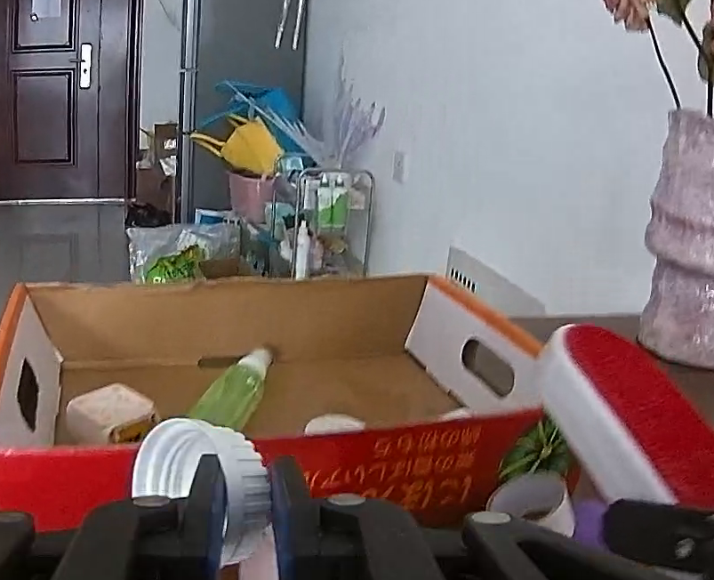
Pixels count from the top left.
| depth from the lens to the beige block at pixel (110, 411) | 357mm |
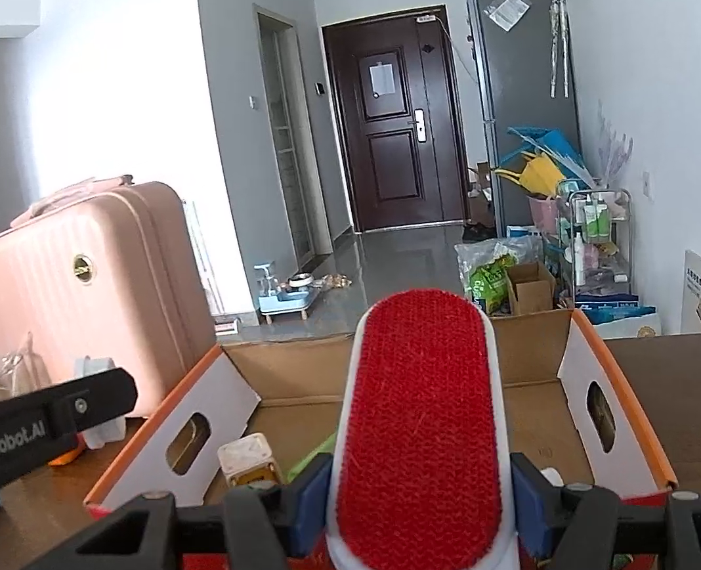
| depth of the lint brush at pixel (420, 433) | 130mm |
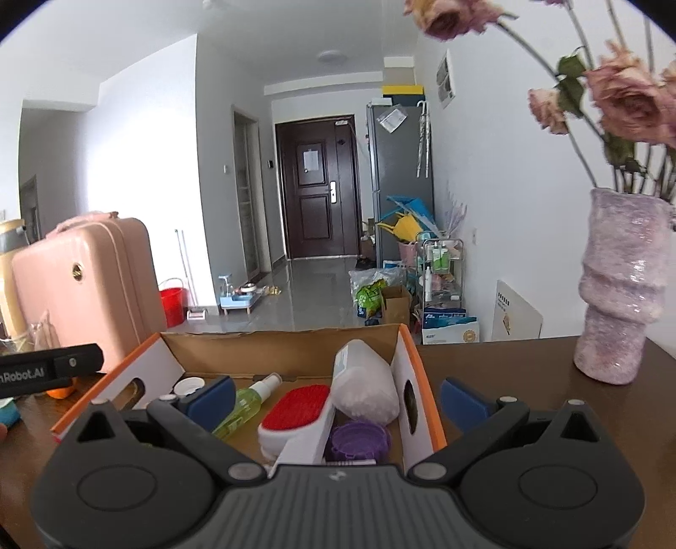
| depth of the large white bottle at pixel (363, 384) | 285mm |
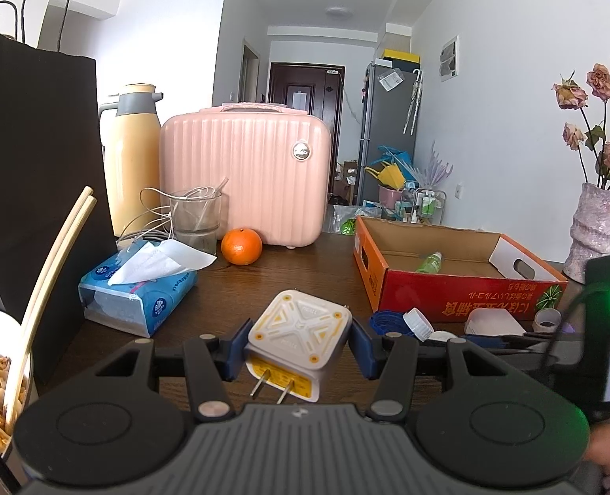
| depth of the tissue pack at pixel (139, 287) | 268mm |
